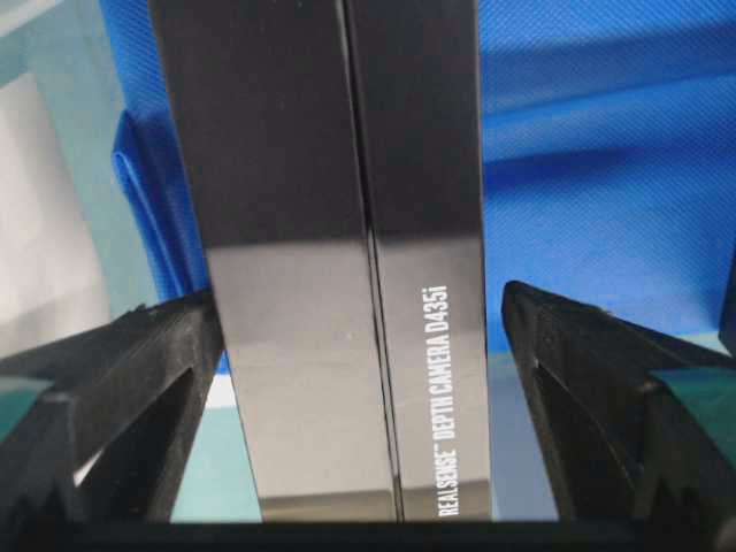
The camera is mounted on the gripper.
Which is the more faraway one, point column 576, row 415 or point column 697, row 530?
Point column 576, row 415.
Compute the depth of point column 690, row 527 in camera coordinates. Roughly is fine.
9 cm.
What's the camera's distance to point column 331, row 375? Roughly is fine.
15 cm.
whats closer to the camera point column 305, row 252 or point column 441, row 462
Point column 305, row 252.
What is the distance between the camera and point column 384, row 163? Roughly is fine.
13 cm.
